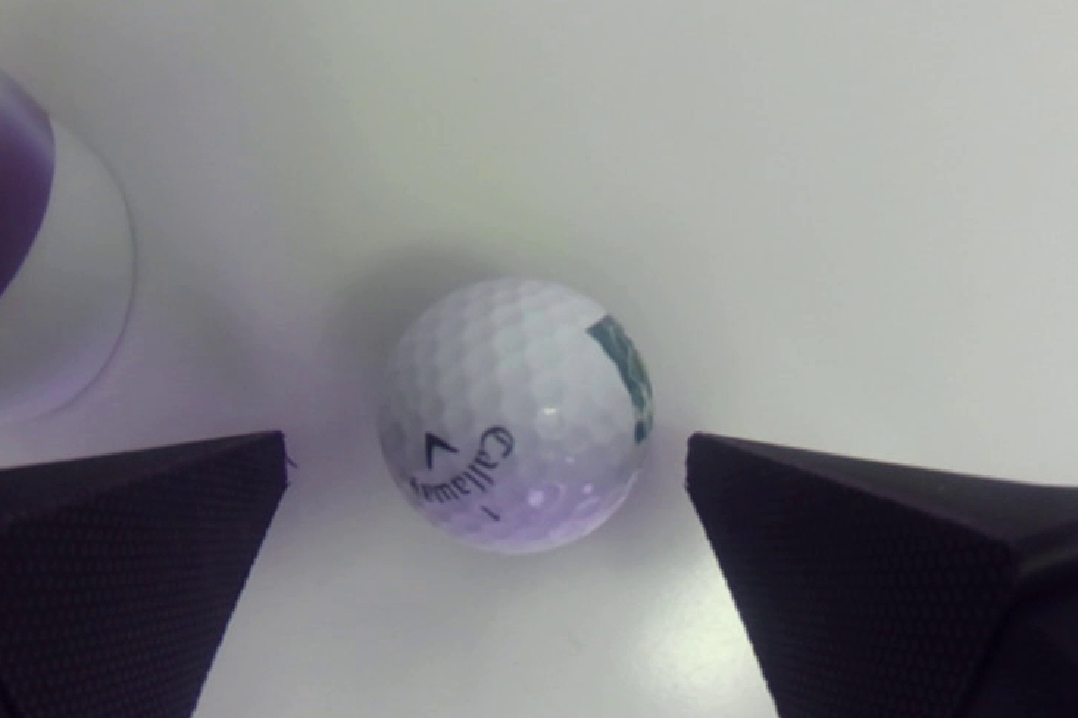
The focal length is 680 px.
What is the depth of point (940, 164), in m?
0.137
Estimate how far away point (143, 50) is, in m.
0.138
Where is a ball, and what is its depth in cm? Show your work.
Position in the image: (513, 414)
Endpoints: (491, 550), (542, 279)
Apparent size = sqrt((542 - 491)^2 + (550 - 279)^2) = 276 px
True size ≈ 4.1 cm
Depth = focal length * true size / apparent size = 680 * 4.1 / 276 = 10.1 cm
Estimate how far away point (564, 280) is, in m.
0.131
